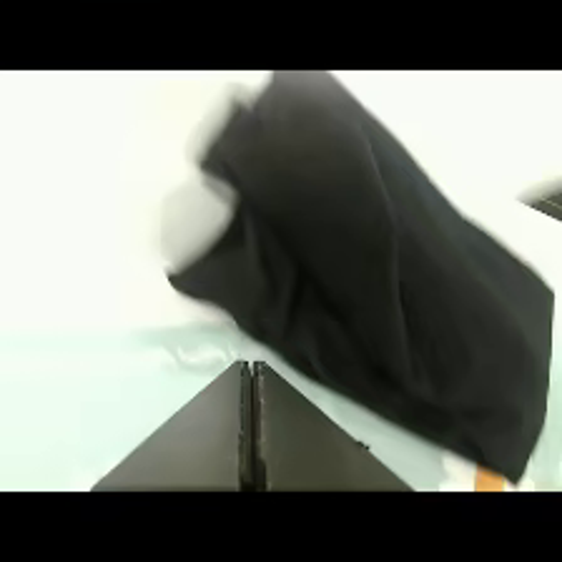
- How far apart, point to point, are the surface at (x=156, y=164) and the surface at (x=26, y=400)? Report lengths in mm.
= 154
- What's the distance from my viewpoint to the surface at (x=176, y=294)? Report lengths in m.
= 0.362
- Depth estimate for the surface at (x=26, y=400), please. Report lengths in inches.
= 12.3
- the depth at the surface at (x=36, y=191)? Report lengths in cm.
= 32.5
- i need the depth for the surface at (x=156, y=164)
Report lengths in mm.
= 362
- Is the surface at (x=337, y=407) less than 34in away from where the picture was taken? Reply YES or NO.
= YES
